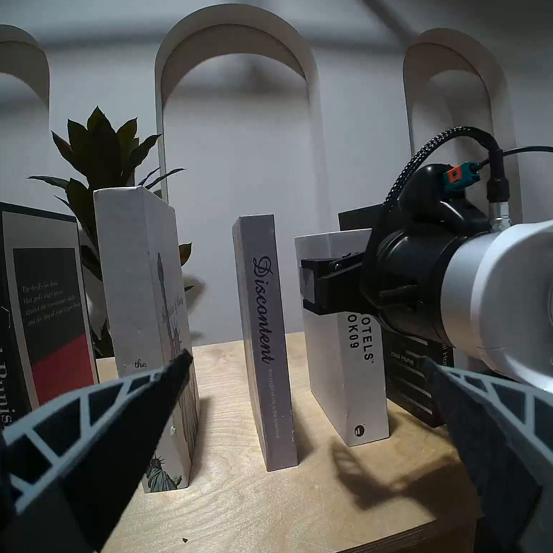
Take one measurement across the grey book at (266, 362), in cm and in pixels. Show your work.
Physical span ≈ 23.8 cm
Edge pixels: (252, 216), (277, 469)
Span in pixels = √((277 - 252)² + (469 - 216)²) = 254 px
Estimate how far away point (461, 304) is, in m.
0.17
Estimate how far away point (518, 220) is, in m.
2.11
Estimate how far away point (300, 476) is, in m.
0.31
